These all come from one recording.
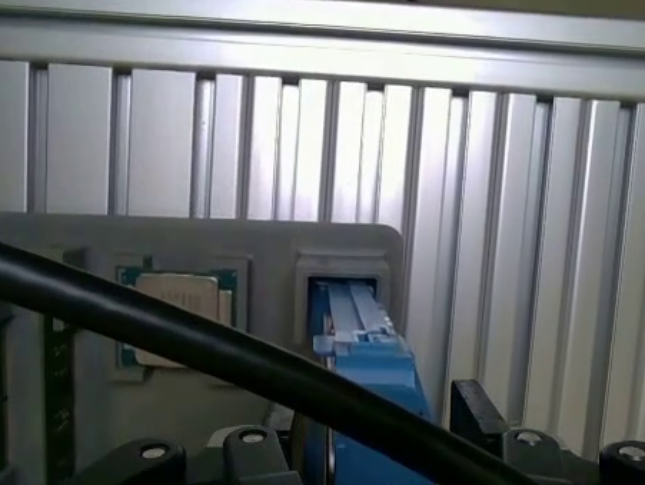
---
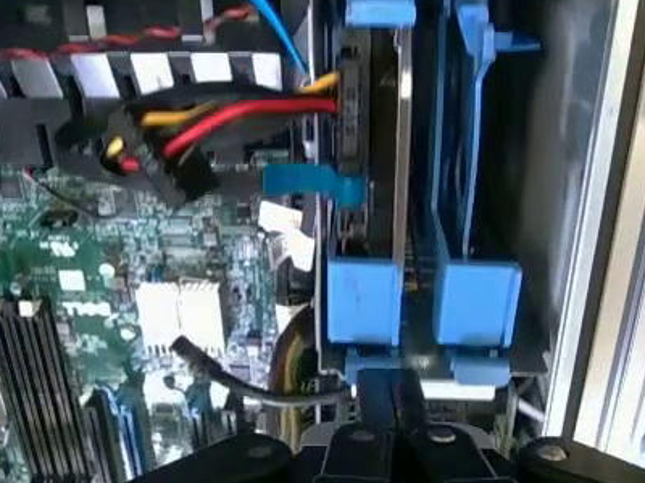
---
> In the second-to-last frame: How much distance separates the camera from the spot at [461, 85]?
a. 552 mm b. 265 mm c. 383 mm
b.
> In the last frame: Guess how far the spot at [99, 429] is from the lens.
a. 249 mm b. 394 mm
b.
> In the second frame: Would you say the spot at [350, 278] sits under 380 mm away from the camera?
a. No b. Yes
b.
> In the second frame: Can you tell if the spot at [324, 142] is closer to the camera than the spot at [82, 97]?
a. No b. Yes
b.
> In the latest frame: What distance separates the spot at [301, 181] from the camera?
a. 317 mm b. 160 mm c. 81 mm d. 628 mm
b.
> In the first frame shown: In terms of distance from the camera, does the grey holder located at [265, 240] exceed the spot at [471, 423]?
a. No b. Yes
b.
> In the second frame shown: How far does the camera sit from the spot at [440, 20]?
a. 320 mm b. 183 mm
b.
